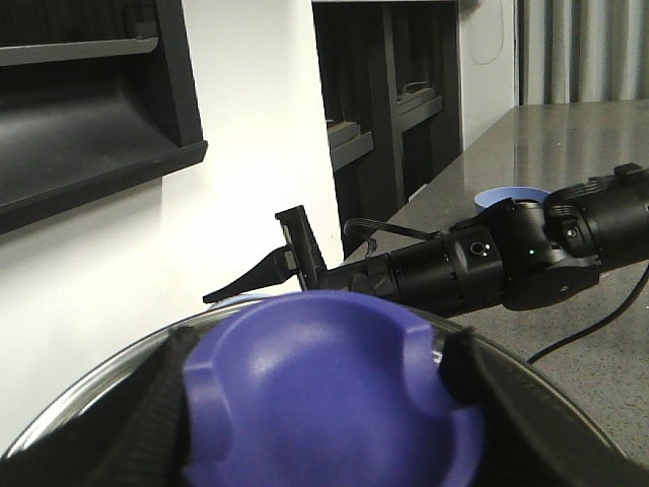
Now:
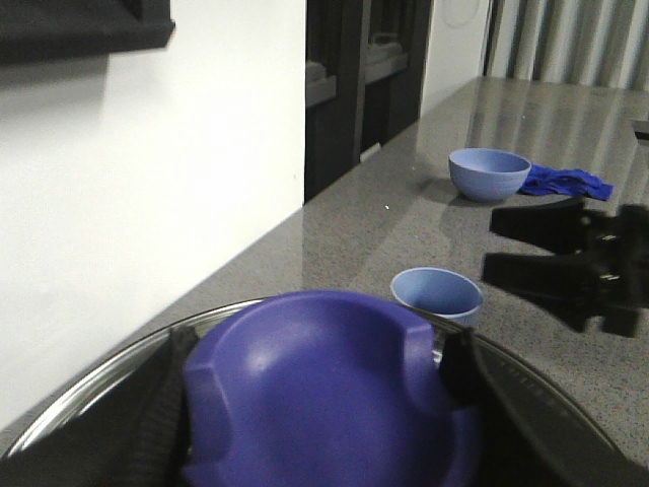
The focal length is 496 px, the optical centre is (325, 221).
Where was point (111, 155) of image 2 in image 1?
[170, 247]
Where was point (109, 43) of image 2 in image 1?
[158, 170]
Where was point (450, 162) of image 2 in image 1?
[475, 204]
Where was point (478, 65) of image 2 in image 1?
[513, 95]
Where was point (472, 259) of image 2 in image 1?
hidden
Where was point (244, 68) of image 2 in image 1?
[273, 155]
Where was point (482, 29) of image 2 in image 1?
[511, 62]
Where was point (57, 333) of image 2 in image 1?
hidden
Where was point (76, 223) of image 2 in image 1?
[148, 304]
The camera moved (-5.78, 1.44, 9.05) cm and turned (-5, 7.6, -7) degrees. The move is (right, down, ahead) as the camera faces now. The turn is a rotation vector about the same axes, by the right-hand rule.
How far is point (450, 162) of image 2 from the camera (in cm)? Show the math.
In image 1: (475, 204)
Lens distortion: small
Without the rotation = (475, 204) rotated by (5, -7.6, 7) degrees = (410, 176)
Parallax in x = 410 − 450 = -40 px
Pixels from centre = 410 − 325 = 85 px
Depth = (focal length × move right − pixels from centre × move ahead) / parallax = (496 × (-5.78) − 85 × 9.05) / (-40) = (-2866.88 − 769.25) / (-40) = -3636.13 / (-40) = 90.9 cm
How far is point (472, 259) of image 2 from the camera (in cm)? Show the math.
In image 1: hidden, so can't triangulate
Estimated depth ≈ 71.9 cm
